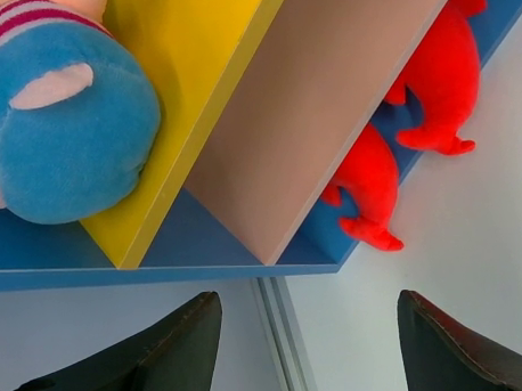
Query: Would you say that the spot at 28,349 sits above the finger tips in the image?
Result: No
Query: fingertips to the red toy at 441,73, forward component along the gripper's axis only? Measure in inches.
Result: About 10.4 inches
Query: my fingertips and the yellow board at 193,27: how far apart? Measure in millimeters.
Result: About 147 millimeters
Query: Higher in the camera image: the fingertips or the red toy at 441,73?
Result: The red toy at 441,73
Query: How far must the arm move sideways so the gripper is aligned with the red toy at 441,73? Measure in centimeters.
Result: 10.9 centimeters right
